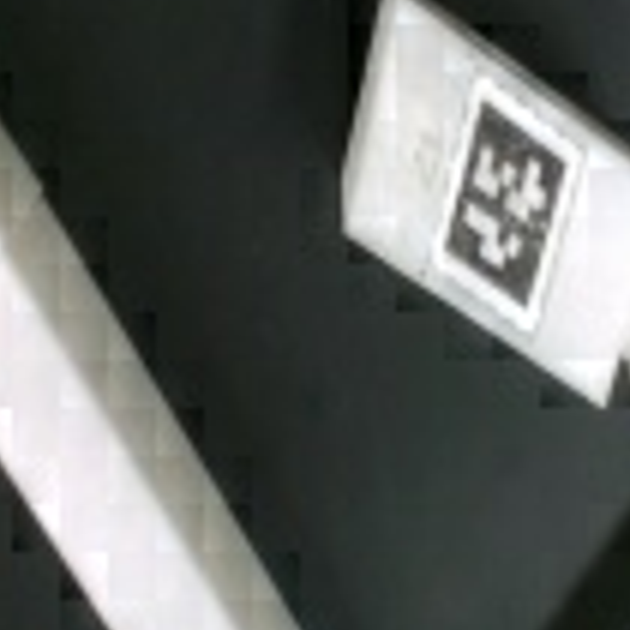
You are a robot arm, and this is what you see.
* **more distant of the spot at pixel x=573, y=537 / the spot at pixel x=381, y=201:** spot at pixel x=573, y=537
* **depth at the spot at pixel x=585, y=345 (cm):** 20
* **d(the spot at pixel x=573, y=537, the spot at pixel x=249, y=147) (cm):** 10
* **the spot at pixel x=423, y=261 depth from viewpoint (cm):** 20
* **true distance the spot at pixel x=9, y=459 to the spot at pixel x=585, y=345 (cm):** 12
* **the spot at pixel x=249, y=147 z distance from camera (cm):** 23
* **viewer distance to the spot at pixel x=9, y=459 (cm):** 20
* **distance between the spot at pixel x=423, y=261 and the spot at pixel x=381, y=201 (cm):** 1
